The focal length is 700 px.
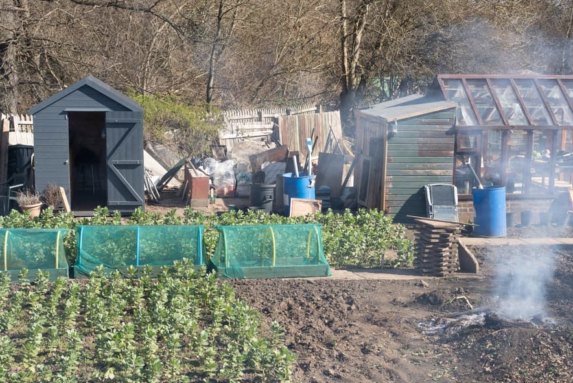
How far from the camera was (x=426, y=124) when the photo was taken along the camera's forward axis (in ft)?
50.6

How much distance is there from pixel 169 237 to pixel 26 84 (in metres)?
13.5

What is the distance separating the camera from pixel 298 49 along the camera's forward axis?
27012 mm

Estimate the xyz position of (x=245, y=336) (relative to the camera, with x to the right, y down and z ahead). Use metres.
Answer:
(-0.47, 1.64, 7.89)

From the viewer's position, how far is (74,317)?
8655 millimetres

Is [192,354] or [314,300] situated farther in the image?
[314,300]

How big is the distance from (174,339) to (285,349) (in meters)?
1.22

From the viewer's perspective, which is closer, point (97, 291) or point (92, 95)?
point (97, 291)

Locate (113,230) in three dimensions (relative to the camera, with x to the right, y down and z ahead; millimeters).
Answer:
(-2647, 601, 10713)

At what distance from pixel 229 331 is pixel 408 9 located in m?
19.6

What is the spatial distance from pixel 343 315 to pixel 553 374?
113 inches

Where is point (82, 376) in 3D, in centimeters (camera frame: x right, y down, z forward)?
(-211, 191, 722)

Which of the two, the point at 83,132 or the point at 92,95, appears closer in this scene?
the point at 92,95

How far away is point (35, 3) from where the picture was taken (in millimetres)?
21396

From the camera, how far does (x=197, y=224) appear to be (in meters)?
11.4

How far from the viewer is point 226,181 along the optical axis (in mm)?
18977

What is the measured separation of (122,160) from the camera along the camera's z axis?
604 inches

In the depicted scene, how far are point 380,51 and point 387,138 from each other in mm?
11615

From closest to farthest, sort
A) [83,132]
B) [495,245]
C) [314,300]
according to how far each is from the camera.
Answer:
[314,300], [495,245], [83,132]

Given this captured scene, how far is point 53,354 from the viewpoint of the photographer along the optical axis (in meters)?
7.71

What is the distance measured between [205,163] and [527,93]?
8705 mm

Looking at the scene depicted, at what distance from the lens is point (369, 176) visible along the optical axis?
16.1 meters

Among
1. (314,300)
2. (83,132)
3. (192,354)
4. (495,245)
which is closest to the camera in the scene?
(192,354)
